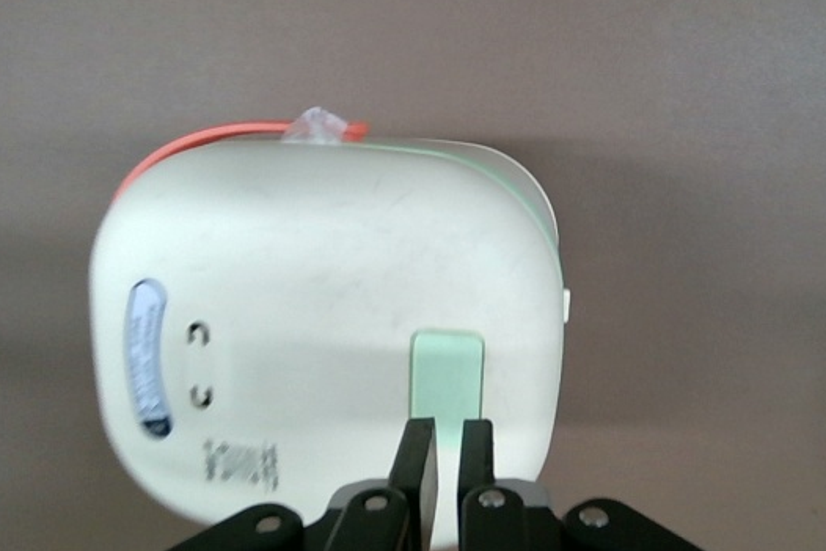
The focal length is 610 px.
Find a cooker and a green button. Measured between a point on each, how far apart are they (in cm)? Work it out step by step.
Cooker: at (330, 308), depth ≈ 21.6 cm
Green button: at (448, 379), depth ≈ 21.7 cm
Gap across the image ≈ 4.9 cm
Depth gap = 21.7 - 21.6 = 0.1 cm
Total distance = √(gap across the image² + depth gap²) = √(4.9² + 0.1²) = 4.9 cm
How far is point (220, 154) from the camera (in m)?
0.230
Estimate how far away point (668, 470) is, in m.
0.406
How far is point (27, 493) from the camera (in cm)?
48.1
